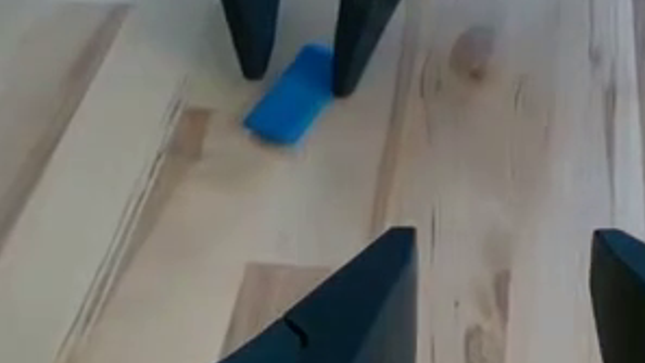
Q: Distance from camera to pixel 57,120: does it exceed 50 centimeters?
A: no
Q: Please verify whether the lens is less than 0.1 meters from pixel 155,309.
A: no
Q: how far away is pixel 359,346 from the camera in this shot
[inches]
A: Roughly 2.7 inches.
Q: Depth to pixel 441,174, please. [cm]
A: Maybe 24.5 centimeters.
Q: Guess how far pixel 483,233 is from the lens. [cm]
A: It's about 23.0 centimeters away.
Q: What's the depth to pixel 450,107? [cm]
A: The depth is 26.1 centimeters.
